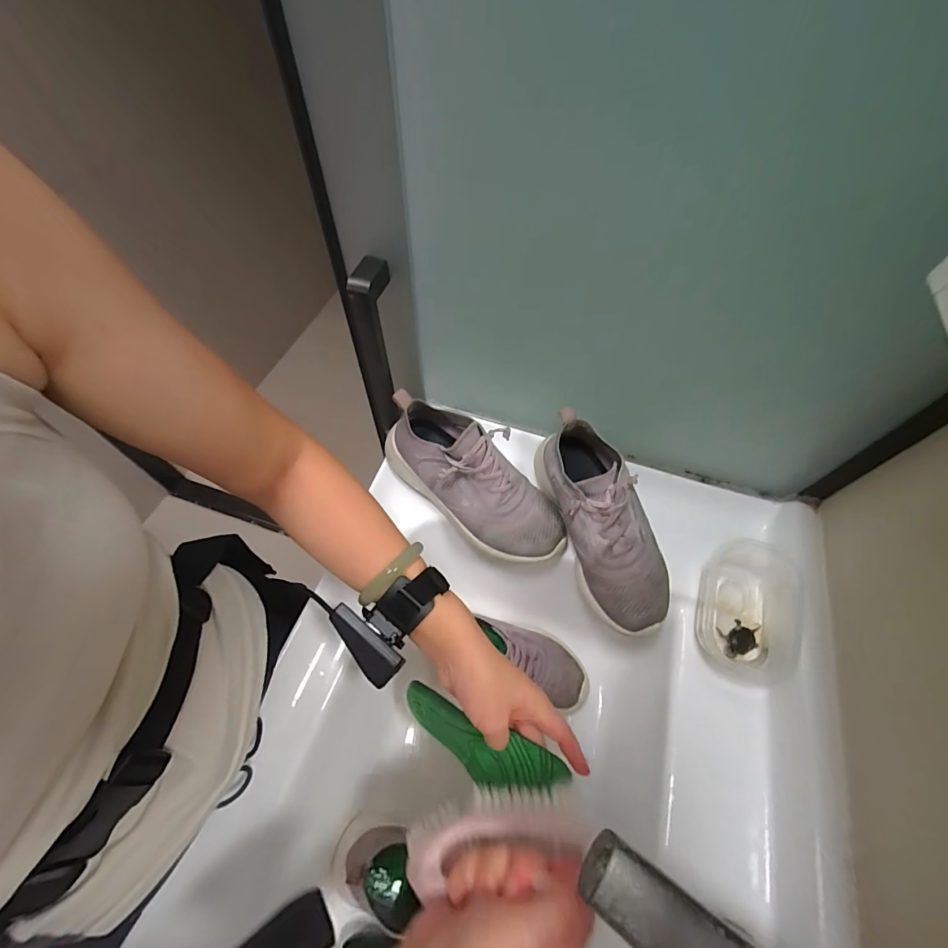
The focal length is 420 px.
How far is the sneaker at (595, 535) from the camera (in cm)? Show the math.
Edge pixels: (560, 411), (652, 628)
True size parallel to the image plane ≈ 24.4 cm
Apparent size = √((652 - 560)² + (628 - 411)²) = 236 px
Distance = focal length · true size / apparent size = 420 · 24.4 / 236 = 43.4 cm
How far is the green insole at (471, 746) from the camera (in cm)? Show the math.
Edge pixels: (406, 697), (570, 782)
True size parallel to the image plane ≈ 16.4 cm
Apparent size = √((570 - 406)² + (782 - 697)²) = 185 px
Distance = focal length · true size / apparent size = 420 · 16.4 / 185 = 37.2 cm
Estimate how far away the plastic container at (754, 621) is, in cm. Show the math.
Edge pixels: (747, 539), (747, 683)
True size parallel to the image plane ≈ 14.7 cm
Apparent size = 683 - 539 = 144 px
Distance = focal length · true size / apparent size = 420 · 14.7 / 144 = 42.9 cm
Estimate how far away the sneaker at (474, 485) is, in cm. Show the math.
Edge pixels: (393, 394), (564, 547)
True size parallel to the image plane ≈ 24.5 cm
Apparent size = √((564 - 393)² + (547 - 394)²) = 229 px
Distance = focal length · true size / apparent size = 420 · 24.5 / 229 = 44.9 cm
